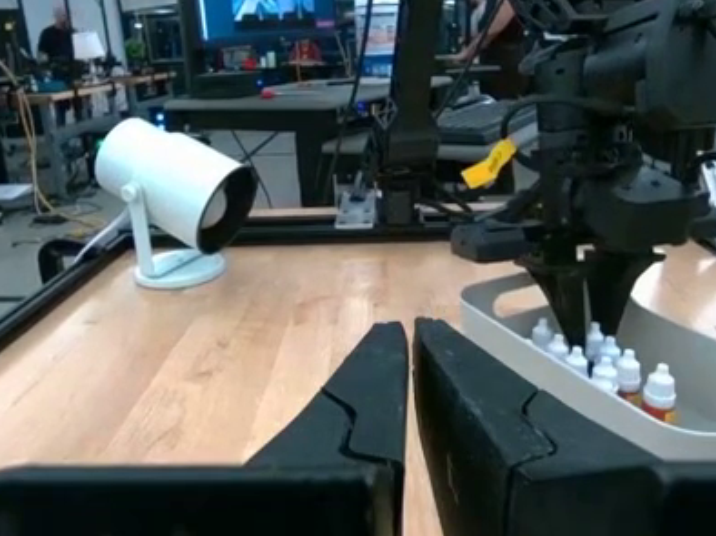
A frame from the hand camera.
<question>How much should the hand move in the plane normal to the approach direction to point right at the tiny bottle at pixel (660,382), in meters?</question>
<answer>right: 0.171 m, then down: 0.143 m</answer>
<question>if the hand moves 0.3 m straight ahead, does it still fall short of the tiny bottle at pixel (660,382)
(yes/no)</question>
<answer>no</answer>
